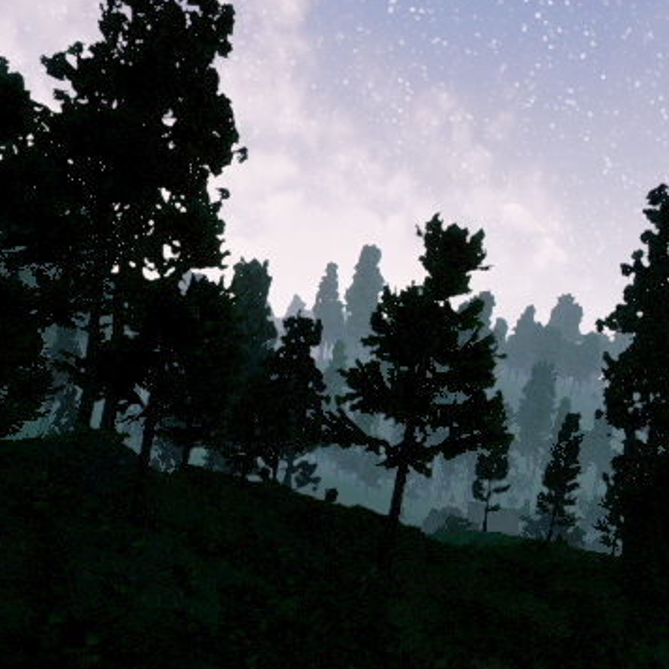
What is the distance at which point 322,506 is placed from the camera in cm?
2235

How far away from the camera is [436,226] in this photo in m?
19.9

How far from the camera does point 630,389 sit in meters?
52.4

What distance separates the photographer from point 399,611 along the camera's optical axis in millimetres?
15260

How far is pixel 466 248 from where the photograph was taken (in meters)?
19.3

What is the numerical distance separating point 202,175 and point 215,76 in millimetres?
4703

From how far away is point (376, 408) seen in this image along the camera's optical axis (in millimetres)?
17684

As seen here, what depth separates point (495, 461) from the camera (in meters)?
75.0

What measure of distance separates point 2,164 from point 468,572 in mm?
17253

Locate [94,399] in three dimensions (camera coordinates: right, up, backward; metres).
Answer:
(-4.24, -1.21, -11.27)

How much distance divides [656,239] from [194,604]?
56591 millimetres

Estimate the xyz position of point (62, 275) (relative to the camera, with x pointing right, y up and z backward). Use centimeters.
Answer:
(-1103, 231, -2643)

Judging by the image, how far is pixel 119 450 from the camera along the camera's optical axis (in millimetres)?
15676

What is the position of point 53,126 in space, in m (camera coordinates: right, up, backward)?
(-11.27, 8.32, -26.67)

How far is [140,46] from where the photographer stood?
3315cm
